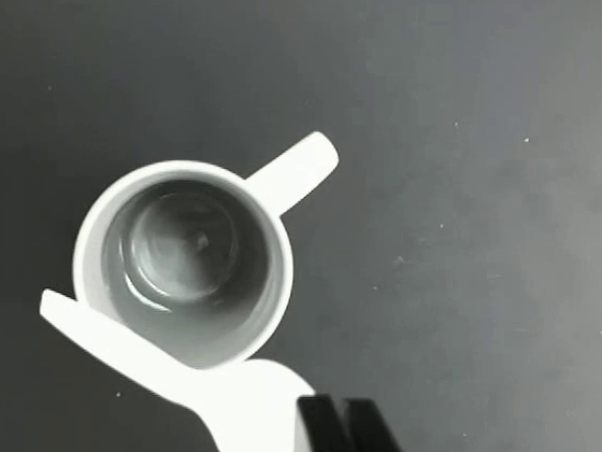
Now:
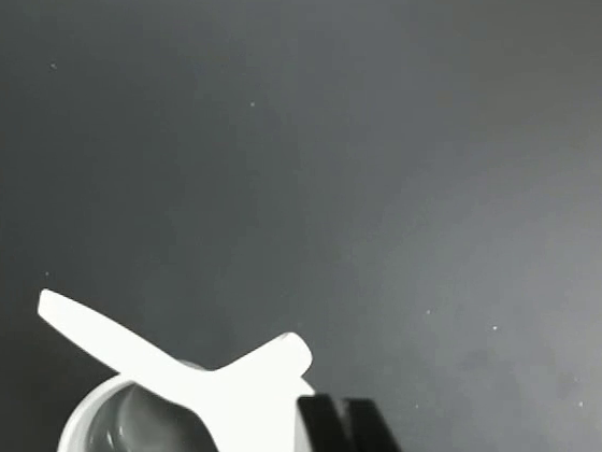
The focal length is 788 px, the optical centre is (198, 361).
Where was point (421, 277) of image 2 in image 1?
[450, 84]
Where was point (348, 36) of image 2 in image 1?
out of view
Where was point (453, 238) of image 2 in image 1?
[485, 39]
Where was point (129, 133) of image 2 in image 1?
out of view
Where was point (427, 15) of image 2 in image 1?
out of view
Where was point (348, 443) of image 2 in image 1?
on the gripper
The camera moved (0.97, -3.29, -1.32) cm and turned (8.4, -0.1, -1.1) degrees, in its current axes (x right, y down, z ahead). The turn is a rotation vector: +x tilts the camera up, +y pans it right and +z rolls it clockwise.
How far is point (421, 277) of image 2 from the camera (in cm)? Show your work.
In image 1: (450, 84)
Lens distortion: small
With the camera's turn undone = (450, 84) rotated by (-8.4, 0.1, 1.1) degrees = (446, 213)
Parallax in y = 213 − 277 = -64 px
Pixels from centre = 213 − 361 = -148 px
Depth = (focal length × move down − pixels from centre × move ahead) ÷ parallax = (788 × (-3.29) − (-148) × (-1.32)) ÷ (-64) = (-2592.52 − 195.36) ÷ (-64) = -2787.88 ÷ (-64) = 43.6 cm
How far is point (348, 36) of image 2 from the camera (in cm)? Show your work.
In image 1: out of view, so can't triangulate
Depth ≈ 42.6 cm
